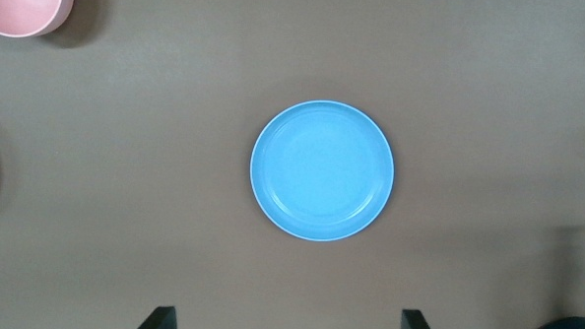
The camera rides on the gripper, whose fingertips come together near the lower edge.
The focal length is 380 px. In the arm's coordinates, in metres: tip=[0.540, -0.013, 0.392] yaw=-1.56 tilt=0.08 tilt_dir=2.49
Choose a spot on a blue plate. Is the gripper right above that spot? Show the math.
Blue plate: at (322, 163)
Spot straight below the gripper: (319, 174)
Offset right in the picture ≈ 0.004 m
Offset up in the picture ≈ 0.016 m
Picture right, in the arm's axes = (cos(yaw), sin(yaw)) = (cos(-1.56), sin(-1.56)) = (0.011, -1.000)
Picture up, in the arm's axes = (-sin(yaw), cos(yaw)) = (1.000, 0.011)
Move = offset right × picture right + offset up × picture up = 0.004 × (0.011, -1.000) + 0.016 × (1.000, 0.011) = (0.016, -0.004) m
Goal = tip + move = (0.540, -0.013) + (0.016, -0.004) = (0.556, -0.017) m
Length of the move = √(0.016² + (-0.004)²) = 0.016 m
Lined up (within 0.02 m)? 0.016 < 0.02, so yes
